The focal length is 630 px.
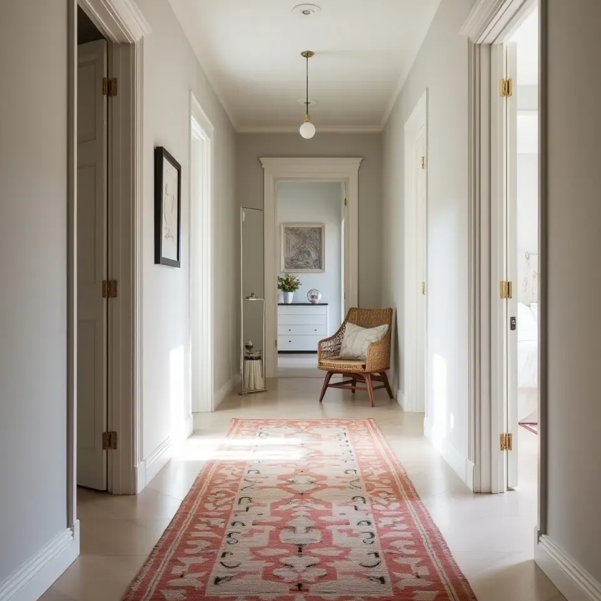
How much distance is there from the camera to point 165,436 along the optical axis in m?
3.64

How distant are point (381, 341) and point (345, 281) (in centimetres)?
152

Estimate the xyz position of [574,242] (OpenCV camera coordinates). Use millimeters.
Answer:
(848, -178, 1940)

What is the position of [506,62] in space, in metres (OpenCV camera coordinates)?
(1.00, -1.15, 3.03)

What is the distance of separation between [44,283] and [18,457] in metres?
0.55

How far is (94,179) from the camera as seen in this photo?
119 inches

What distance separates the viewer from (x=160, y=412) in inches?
138

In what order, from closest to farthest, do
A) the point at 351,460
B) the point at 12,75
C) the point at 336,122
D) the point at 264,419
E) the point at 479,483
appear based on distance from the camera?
1. the point at 12,75
2. the point at 479,483
3. the point at 351,460
4. the point at 264,419
5. the point at 336,122

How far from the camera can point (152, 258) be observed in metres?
3.34

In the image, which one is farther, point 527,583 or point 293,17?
point 293,17

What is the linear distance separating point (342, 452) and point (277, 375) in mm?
3349

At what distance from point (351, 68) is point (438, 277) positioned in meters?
2.08

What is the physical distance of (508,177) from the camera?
9.89 ft

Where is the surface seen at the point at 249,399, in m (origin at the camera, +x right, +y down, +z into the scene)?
(-0.47, 0.90, 5.71)

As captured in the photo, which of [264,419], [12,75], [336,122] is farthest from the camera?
[336,122]

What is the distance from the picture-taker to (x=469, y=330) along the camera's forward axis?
3090 mm

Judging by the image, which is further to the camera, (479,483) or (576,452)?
(479,483)

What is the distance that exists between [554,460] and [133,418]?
6.20 feet

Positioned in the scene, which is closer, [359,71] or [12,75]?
[12,75]

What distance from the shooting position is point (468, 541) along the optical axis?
2.44 meters

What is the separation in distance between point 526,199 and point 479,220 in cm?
330

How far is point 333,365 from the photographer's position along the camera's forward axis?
5.62 meters

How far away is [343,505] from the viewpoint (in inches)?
112
